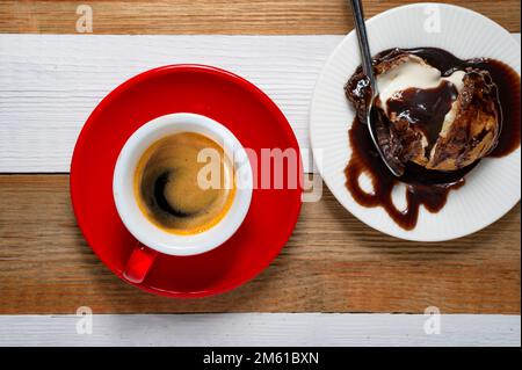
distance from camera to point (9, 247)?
roughly 56.2 centimeters
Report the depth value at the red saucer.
roughly 54.0 centimeters
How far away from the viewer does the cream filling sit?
roughly 54.1 centimeters
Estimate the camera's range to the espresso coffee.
roughly 53.3 centimeters
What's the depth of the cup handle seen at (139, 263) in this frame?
roughly 50.9 centimeters
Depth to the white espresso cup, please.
roughly 51.7 centimeters
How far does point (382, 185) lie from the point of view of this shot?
roughly 55.0 centimeters
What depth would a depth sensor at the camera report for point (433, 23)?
roughly 54.5 centimeters
